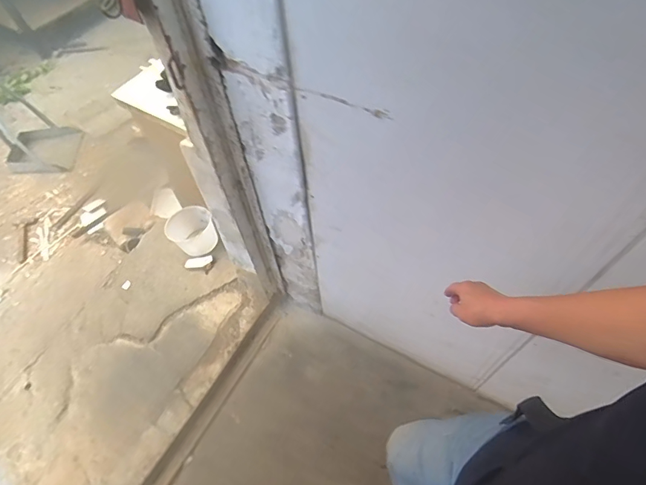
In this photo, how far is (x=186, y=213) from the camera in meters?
1.737

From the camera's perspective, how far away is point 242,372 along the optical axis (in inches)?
57.00

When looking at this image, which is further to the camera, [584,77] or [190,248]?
[190,248]

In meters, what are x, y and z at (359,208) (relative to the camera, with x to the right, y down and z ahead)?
(0.083, -0.073, 0.899)

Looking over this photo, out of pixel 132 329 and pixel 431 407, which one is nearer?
pixel 431 407

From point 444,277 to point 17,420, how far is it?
1.493m

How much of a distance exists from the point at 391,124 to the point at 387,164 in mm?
97

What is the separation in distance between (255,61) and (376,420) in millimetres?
1148

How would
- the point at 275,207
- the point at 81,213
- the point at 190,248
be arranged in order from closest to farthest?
the point at 275,207 < the point at 190,248 < the point at 81,213

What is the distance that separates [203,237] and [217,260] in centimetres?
11.0

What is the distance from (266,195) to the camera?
102.8 centimetres

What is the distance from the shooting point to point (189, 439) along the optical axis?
1367mm

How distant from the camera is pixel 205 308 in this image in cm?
160.1

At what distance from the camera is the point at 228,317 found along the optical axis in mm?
1572

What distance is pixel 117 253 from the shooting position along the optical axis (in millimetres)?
1851

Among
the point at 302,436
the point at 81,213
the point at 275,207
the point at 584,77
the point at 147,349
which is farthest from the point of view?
the point at 81,213

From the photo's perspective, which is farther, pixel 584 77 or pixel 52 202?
pixel 52 202

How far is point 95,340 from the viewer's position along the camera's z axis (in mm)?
1610

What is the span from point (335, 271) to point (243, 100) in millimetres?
555

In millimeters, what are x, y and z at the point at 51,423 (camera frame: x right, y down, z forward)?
(-885, 594, 1461)

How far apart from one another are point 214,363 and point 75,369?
49.5 cm

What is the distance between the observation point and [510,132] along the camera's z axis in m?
0.565

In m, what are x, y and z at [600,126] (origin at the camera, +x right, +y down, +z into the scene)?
(0.343, -0.143, 0.482)
